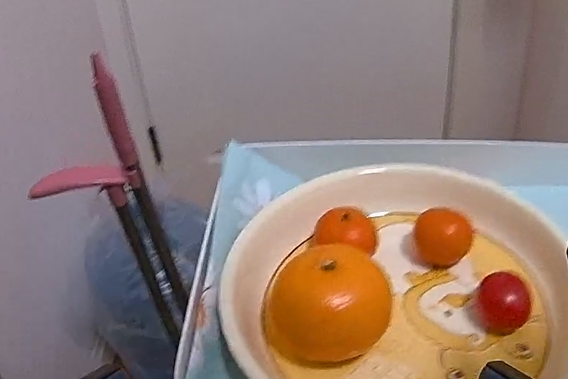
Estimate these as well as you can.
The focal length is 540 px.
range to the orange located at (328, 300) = 0.25 m
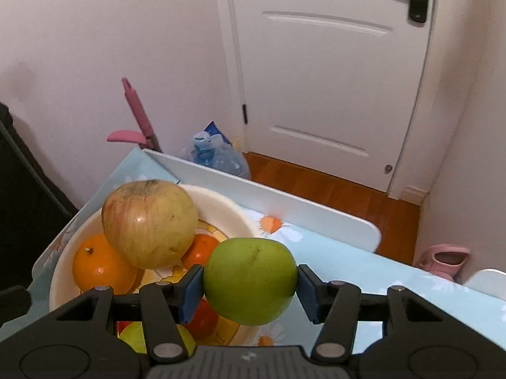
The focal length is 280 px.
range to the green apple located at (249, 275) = 0.12 m
